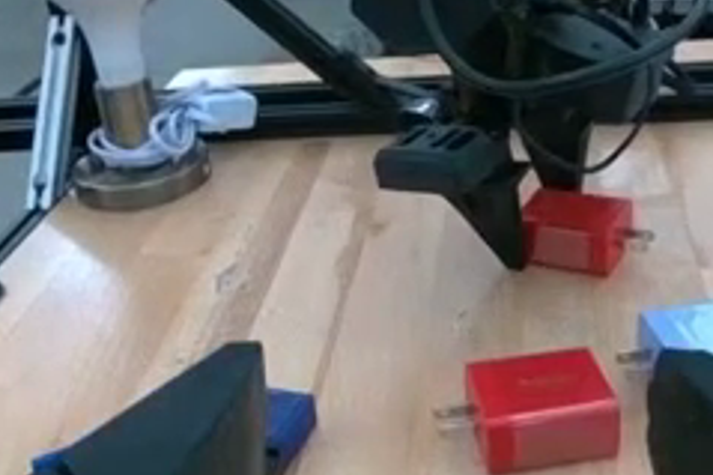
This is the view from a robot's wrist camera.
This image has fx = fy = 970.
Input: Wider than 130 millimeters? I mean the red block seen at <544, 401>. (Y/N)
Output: N.
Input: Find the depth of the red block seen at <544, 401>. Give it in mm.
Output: Approximately 389 millimeters.
